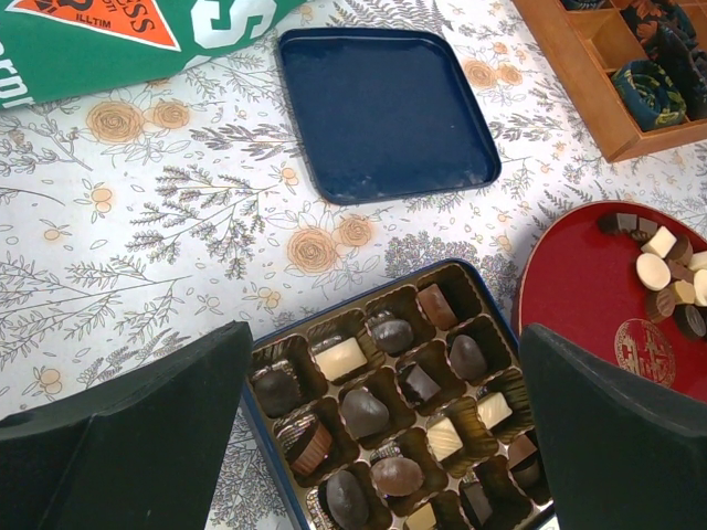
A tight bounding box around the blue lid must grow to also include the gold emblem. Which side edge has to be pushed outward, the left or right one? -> right
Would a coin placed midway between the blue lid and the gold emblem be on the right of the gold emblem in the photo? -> no
